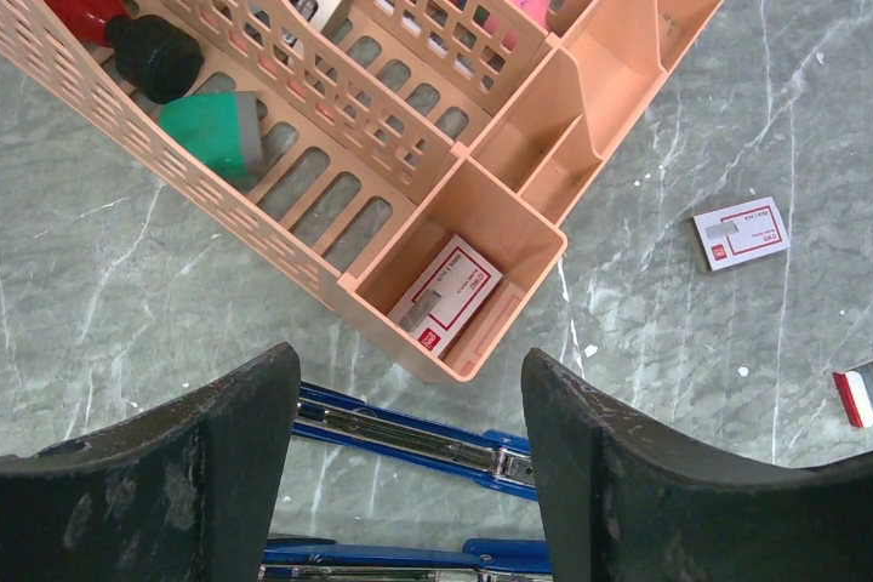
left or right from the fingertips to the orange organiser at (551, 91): right
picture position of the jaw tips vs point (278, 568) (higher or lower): higher
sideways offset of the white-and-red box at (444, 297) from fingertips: 1.3cm to the right
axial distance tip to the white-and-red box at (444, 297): 10.7cm
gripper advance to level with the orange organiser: 18.4cm
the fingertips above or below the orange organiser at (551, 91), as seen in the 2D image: below
